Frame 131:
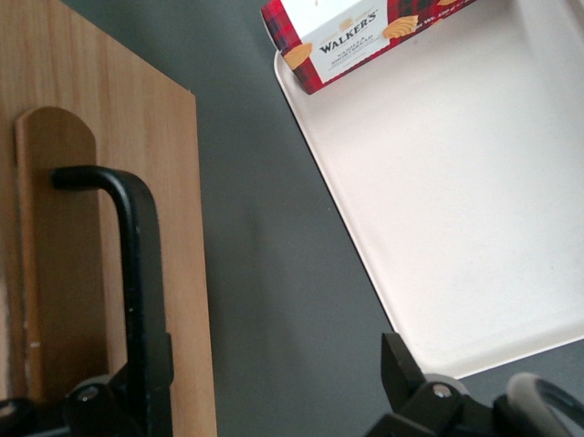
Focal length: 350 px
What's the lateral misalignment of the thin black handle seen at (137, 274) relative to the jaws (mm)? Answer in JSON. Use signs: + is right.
{"right_mm": -40}
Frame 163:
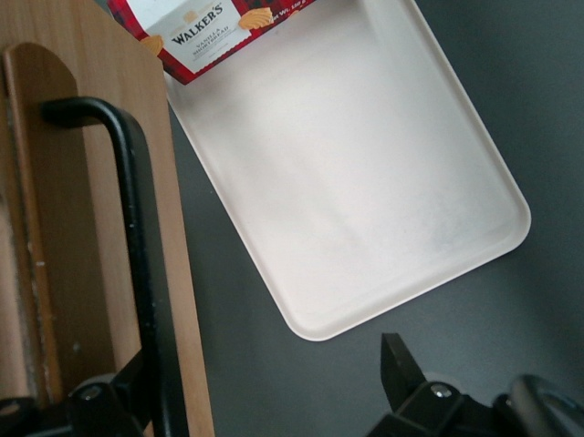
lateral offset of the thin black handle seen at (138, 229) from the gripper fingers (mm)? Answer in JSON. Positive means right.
{"right_mm": -43}
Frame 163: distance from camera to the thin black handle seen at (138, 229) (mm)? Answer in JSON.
{"answer_mm": 117}
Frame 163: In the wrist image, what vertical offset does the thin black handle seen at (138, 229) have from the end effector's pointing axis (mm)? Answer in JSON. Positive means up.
{"up_mm": 54}
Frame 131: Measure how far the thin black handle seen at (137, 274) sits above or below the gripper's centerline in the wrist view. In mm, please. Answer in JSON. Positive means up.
{"up_mm": 41}
